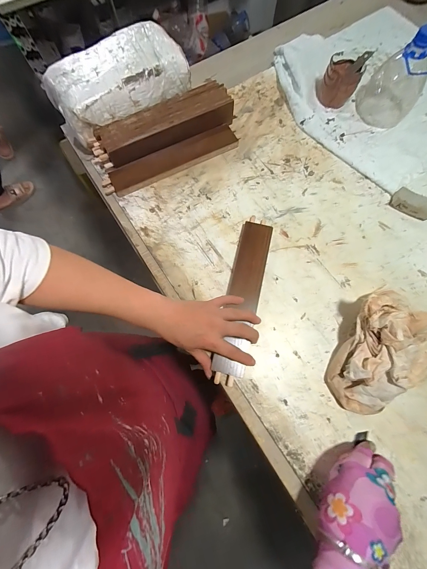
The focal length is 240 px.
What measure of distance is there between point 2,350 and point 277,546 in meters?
1.378

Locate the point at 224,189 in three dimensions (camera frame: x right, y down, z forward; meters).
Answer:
(0.021, -0.183, 0.469)

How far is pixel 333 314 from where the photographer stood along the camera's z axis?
405 mm

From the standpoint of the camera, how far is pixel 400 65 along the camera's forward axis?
1.481 ft

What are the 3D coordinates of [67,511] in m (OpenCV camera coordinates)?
(-0.088, 0.137, 0.147)

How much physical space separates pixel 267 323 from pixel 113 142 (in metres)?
0.421

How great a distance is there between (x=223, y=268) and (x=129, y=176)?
249 millimetres

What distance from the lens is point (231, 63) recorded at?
56.5cm

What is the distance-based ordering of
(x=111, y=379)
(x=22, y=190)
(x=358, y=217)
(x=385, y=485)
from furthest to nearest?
(x=22, y=190) → (x=358, y=217) → (x=385, y=485) → (x=111, y=379)

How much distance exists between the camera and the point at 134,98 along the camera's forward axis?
44.5 cm

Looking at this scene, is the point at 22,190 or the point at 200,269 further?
the point at 22,190

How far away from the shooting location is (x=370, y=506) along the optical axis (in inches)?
10.37

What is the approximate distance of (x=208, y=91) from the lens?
474 millimetres

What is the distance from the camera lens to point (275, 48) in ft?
1.924

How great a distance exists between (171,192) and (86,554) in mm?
468

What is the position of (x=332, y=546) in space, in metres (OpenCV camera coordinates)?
(0.125, 0.275, 0.257)

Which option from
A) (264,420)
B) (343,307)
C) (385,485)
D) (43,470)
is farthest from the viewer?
(343,307)

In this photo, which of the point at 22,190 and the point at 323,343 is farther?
the point at 22,190

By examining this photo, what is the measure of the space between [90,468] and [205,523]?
49.32 inches

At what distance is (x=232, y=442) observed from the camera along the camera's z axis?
47.82 inches

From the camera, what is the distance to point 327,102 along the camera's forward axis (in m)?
0.516

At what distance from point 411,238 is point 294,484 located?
1.481 feet

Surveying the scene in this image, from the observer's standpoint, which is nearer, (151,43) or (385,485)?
(385,485)
